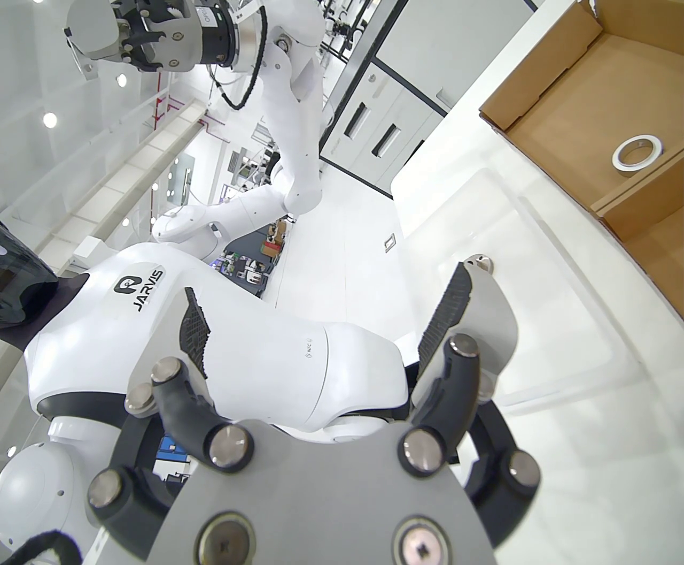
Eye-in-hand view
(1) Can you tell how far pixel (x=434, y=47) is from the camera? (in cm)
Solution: 72.0 centimetres from the camera.
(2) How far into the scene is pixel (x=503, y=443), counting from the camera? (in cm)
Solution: The camera is 6.7 centimetres from pixel (x=503, y=443).
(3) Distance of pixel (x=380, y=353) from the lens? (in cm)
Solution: About 52.9 centimetres.
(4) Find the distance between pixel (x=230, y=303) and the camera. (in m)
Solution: Roughly 0.441 metres.
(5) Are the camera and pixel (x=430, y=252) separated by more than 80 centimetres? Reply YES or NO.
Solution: NO
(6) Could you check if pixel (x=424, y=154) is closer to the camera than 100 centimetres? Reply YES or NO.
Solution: YES
